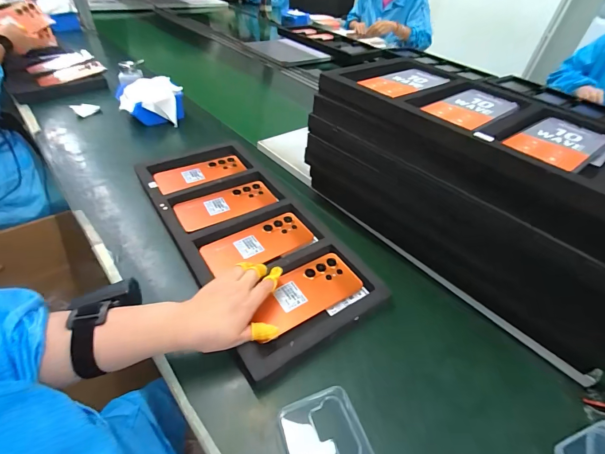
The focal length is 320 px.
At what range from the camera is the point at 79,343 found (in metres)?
0.31

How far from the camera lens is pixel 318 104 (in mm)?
487

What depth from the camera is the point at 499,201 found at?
1.172 feet

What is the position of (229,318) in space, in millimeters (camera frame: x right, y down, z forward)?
(-82, 103, 355)

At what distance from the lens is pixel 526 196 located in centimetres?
33.1

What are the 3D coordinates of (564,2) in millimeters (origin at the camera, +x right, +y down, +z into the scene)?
(1485, -1273, 1803)

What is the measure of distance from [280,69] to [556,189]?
3.723 feet

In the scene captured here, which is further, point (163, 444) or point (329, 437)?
point (163, 444)

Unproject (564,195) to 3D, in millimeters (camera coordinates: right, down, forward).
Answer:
(250, -30, 304)

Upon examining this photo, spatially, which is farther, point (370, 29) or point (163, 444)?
point (370, 29)

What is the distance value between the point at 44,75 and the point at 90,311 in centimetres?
94.7

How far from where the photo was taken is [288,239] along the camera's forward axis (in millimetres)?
520

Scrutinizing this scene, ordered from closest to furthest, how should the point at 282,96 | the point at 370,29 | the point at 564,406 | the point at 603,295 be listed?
the point at 603,295
the point at 564,406
the point at 282,96
the point at 370,29

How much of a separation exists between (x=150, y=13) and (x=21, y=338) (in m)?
1.97

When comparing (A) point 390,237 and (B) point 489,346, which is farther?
(A) point 390,237

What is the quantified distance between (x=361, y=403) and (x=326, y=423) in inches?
2.20

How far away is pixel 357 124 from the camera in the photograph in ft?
1.50

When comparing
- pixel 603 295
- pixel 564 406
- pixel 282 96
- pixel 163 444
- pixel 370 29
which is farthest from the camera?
pixel 370 29

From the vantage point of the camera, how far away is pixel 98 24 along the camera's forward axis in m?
1.60

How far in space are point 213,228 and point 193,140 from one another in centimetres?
38.9

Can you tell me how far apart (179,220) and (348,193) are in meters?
0.29

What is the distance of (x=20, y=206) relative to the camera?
89.6 cm

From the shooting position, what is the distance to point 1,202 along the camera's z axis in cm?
86.8
